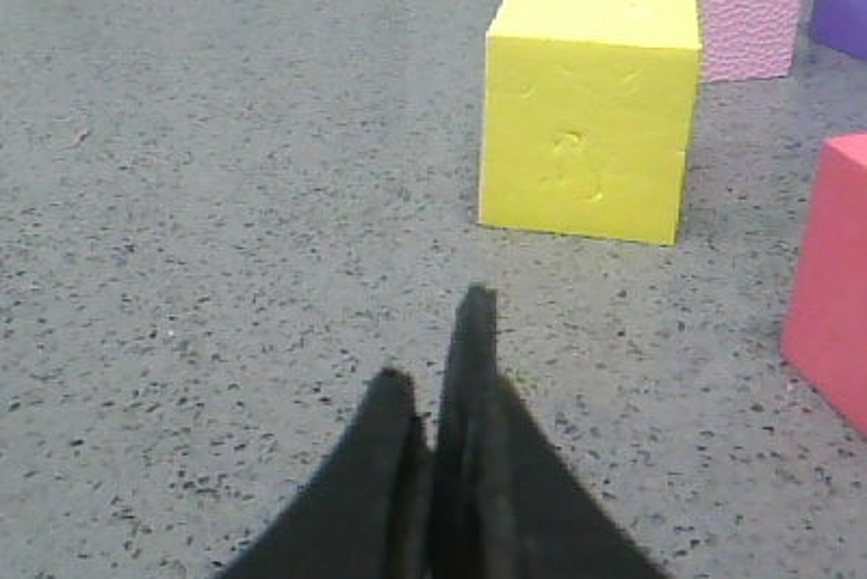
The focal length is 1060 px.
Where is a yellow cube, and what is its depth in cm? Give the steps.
Location: (592, 66)
Edge pixels: (486, 98), (691, 120)
Size in pixels = √((691 - 486)² + (120 - 98)²) = 206 px
Physical size ≈ 5.8 cm
Depth = focal length · physical size / size in pixels = 1060 · 5.8 / 206 = 29.8 cm
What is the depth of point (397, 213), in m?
0.333
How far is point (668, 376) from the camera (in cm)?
25.9
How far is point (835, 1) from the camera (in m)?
0.486
